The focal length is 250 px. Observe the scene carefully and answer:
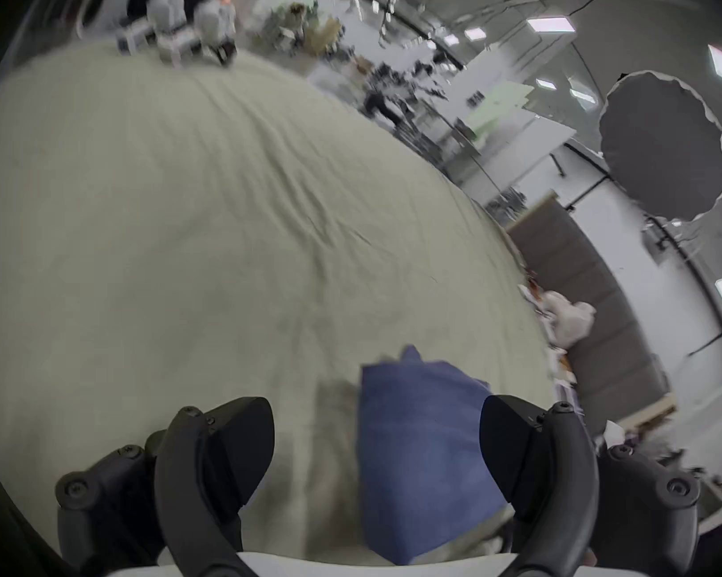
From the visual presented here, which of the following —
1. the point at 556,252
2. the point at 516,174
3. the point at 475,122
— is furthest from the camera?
the point at 475,122

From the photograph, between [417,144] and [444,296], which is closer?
[444,296]

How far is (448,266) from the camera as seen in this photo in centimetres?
43.6

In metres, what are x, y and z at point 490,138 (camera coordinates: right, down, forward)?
(1.965, -2.332, 3.077)

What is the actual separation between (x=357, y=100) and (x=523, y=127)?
8.682 feet

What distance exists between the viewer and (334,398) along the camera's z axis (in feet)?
0.568

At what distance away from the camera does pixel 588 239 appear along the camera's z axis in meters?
0.796

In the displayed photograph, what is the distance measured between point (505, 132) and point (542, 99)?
3885mm

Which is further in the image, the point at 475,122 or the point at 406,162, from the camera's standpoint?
the point at 475,122

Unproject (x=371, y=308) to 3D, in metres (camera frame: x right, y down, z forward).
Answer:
(0.011, 0.020, 0.251)

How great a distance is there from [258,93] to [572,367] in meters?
1.297

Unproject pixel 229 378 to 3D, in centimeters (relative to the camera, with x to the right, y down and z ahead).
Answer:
(-8.2, 5.6, 13.6)

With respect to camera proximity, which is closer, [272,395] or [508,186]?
[272,395]

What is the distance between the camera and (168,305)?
13.3cm

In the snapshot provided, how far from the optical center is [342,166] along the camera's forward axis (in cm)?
40.2

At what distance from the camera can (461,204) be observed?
84.9cm

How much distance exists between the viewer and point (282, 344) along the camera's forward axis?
0.567 feet

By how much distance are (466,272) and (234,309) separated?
438 millimetres

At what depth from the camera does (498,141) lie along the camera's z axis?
2.896 m

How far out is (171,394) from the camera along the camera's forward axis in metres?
0.109

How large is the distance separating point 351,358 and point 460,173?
4036 mm

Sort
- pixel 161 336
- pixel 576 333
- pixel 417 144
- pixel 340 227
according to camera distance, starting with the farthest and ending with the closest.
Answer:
1. pixel 417 144
2. pixel 576 333
3. pixel 340 227
4. pixel 161 336

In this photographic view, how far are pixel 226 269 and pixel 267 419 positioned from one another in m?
0.124
